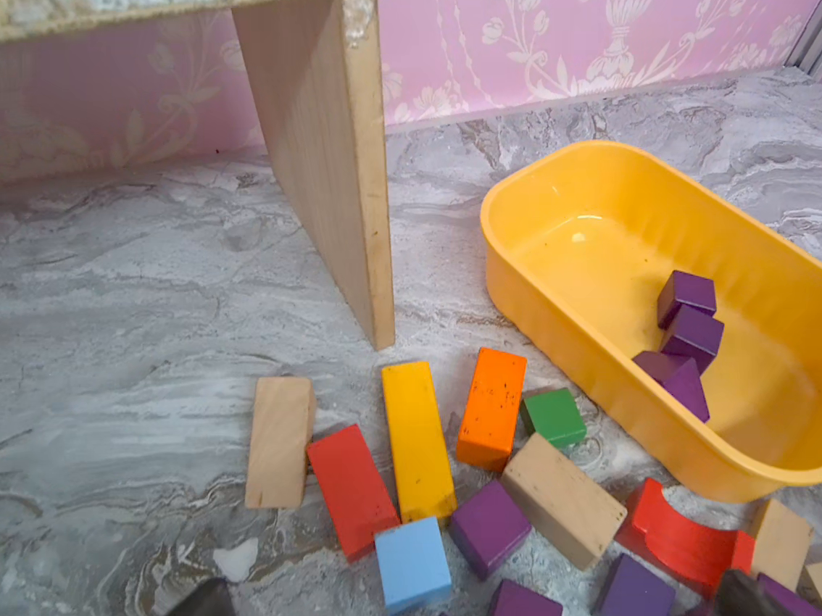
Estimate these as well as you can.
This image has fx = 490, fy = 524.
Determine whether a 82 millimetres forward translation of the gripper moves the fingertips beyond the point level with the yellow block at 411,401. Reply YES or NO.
NO
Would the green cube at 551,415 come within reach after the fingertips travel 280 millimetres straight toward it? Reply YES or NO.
YES
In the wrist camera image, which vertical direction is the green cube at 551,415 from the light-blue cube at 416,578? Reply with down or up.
up
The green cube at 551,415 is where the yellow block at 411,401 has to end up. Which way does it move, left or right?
right
